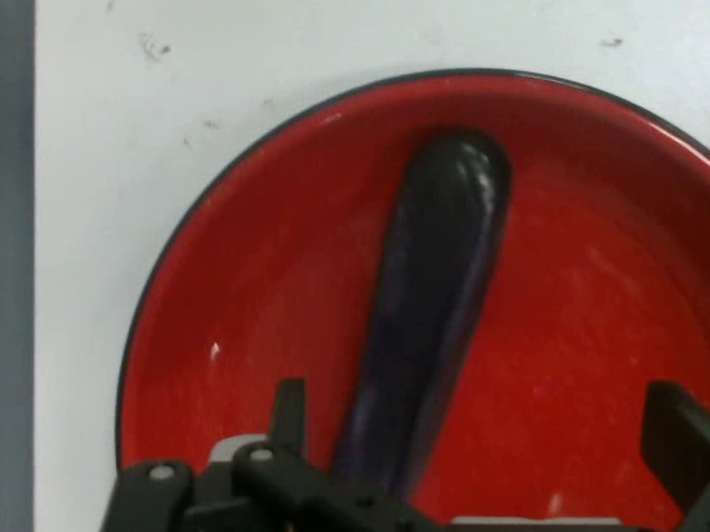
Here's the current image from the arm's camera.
Query: The eggplant seen at (434, 302): less than 10 cm from camera? Answer yes or no.
Result: no
Query: Need the closer of the surface at (538, 137) and the surface at (53, 80) to the camera.
Result: the surface at (538, 137)
Query: does the camera sit more than 50 cm from the surface at (243, 274)
Answer yes or no.
Result: no
Query: What is the distance between the camera and the surface at (218, 131)?
Result: 32.2 cm
Query: Determine whether the surface at (129, 377) is positioned at a distance of less than 60 cm from the camera. Answer yes or no.
Result: yes
